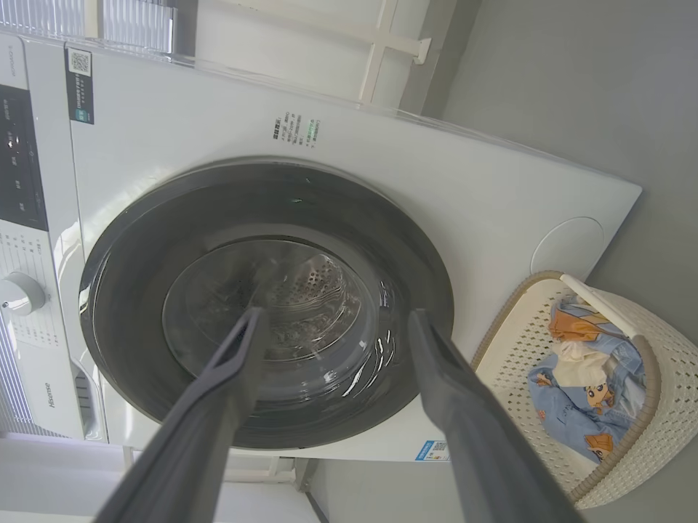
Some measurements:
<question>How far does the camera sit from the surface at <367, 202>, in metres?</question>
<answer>Around 0.368 metres.</answer>
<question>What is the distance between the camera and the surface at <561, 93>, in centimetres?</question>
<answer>Around 65.7 centimetres.</answer>
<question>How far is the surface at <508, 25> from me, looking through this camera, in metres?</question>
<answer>Around 0.828 metres.</answer>
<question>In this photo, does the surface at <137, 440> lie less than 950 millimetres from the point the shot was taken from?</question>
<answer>Yes.</answer>
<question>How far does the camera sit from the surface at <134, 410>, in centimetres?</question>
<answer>Around 51.4 centimetres.</answer>
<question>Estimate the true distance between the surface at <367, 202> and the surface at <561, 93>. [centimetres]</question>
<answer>Around 52.7 centimetres.</answer>
